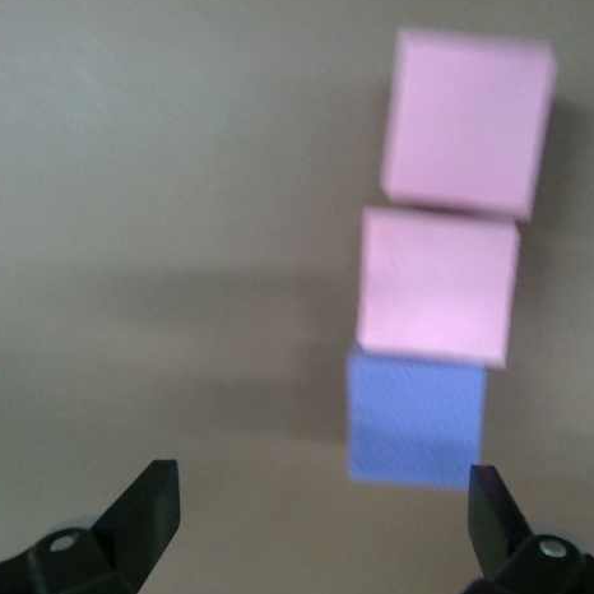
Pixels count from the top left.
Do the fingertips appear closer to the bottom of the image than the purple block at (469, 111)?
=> yes
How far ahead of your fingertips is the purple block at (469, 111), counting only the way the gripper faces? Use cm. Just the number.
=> 3.9
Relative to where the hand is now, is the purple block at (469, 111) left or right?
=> right
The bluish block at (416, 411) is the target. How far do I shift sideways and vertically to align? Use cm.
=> 3.7 to the right, then 1.0 up
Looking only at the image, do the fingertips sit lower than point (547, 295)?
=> yes
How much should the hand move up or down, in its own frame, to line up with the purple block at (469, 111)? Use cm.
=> 13.4 up
